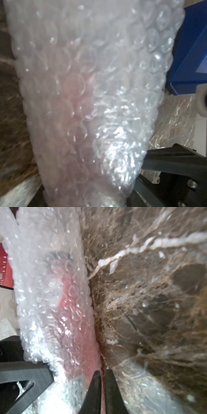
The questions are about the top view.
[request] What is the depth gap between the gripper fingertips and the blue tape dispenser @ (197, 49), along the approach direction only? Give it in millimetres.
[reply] Around 175mm.
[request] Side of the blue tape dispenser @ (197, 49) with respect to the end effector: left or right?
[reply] Right.
